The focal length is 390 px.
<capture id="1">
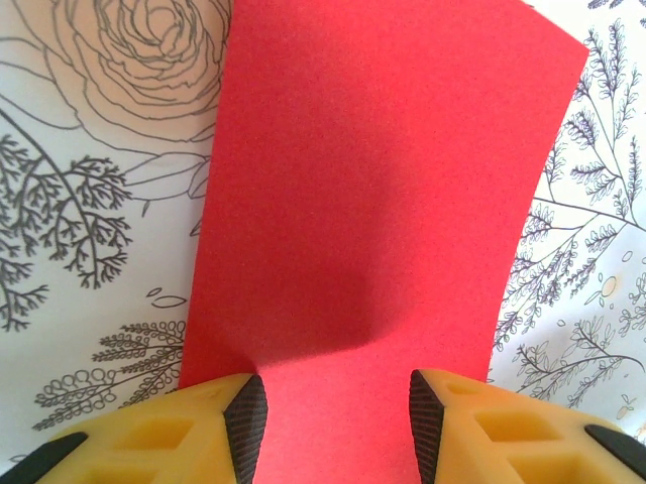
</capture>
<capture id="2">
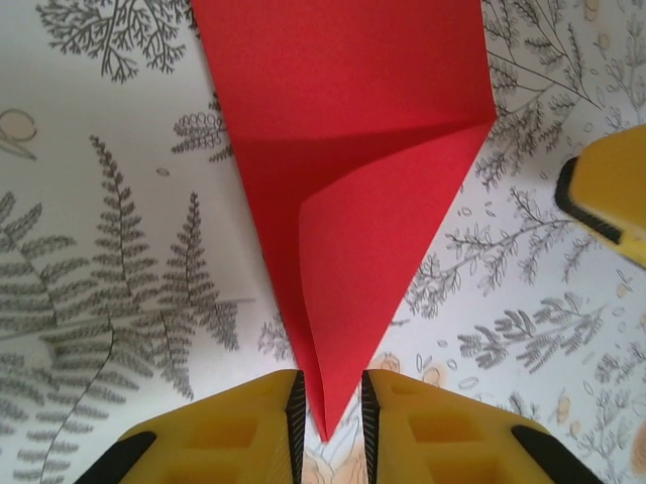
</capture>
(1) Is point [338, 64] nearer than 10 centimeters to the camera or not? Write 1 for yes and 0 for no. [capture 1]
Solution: 1
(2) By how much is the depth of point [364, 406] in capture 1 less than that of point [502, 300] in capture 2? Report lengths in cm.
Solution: 6.9 centimeters.
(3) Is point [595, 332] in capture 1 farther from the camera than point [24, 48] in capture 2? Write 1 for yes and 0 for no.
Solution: 1
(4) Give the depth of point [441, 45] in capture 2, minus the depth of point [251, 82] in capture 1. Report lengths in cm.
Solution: 7.3 centimeters.
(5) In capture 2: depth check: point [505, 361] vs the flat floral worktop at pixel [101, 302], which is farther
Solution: Point [505, 361].
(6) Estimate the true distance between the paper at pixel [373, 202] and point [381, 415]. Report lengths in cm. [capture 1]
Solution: ~6.4 centimeters.
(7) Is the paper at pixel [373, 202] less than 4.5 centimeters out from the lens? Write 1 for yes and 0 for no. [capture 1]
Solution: 0
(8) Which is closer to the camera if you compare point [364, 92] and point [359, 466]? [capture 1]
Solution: Point [364, 92].
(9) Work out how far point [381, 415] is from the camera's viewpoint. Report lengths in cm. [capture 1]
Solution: ~11.3 centimeters.
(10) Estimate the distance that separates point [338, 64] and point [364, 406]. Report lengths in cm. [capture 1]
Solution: ~8.7 centimeters.
